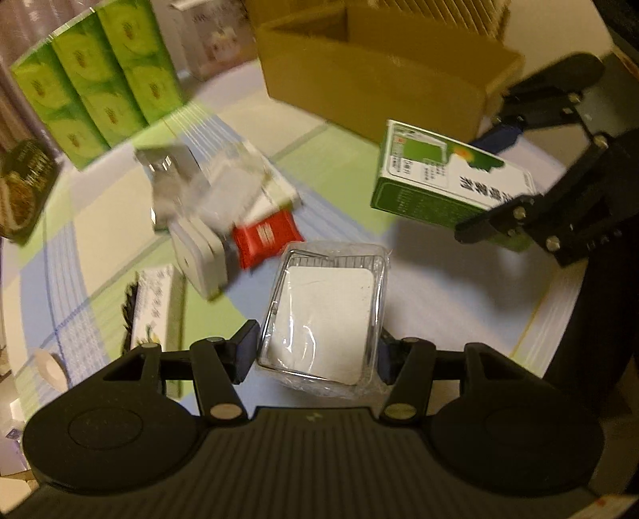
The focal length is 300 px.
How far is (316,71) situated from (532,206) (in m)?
0.307

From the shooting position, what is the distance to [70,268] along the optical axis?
0.308 meters

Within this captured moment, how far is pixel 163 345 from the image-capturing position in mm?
225

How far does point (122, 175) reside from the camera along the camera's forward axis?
1.283 ft

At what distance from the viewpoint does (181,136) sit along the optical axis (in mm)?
422

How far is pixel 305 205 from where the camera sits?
0.322 m

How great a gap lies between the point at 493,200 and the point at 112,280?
1.240 feet

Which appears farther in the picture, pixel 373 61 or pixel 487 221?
pixel 373 61

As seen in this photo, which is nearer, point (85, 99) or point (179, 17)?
point (85, 99)

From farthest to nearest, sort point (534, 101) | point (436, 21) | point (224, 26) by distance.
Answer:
point (224, 26) > point (436, 21) > point (534, 101)

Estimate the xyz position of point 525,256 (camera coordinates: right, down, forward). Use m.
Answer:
(0.227, 0.001, 0.262)

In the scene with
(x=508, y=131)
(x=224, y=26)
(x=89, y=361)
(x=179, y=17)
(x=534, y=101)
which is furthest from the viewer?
(x=224, y=26)

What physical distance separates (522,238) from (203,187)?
0.310 meters

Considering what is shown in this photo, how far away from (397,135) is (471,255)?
0.536 feet

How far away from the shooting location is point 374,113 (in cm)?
31.7

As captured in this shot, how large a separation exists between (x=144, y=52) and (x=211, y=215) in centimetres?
33.9

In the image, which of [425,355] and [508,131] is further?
[508,131]

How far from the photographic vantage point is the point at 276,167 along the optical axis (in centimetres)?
35.8

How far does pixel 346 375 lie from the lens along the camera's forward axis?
5.10 inches

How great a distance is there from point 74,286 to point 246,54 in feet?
1.818

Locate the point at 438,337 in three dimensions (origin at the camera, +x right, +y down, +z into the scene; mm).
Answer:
(106, 71, 234)

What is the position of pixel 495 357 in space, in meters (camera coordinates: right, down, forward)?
(0.056, 0.032, 0.077)

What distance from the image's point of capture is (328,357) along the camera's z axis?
13.4 centimetres
